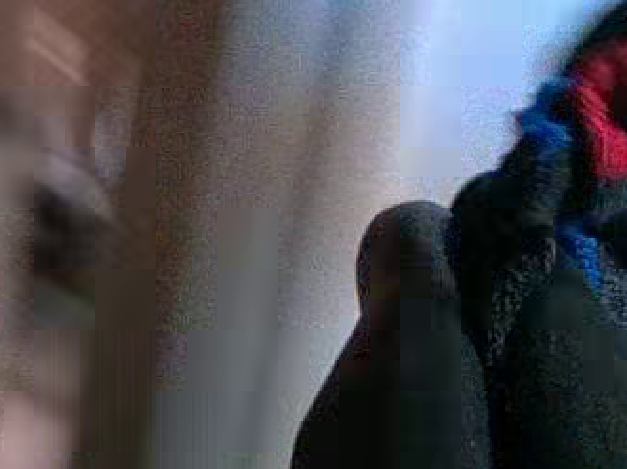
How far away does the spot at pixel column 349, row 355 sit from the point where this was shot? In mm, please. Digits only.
69
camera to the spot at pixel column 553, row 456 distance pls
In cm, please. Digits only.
6
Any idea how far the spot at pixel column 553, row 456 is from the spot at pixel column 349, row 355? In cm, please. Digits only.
2
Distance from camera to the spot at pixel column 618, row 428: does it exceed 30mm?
Yes.
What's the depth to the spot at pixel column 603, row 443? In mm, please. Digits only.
57
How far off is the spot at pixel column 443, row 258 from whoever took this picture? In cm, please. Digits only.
8
